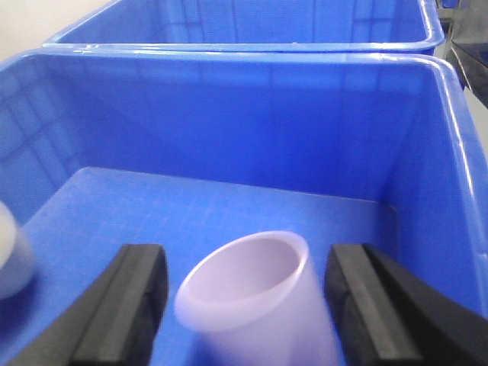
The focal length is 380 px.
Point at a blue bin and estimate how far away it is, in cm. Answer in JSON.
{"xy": [241, 26], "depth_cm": 65.6}
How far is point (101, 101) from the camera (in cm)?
41.8
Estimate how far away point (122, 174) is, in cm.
47.8
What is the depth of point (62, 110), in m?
0.43
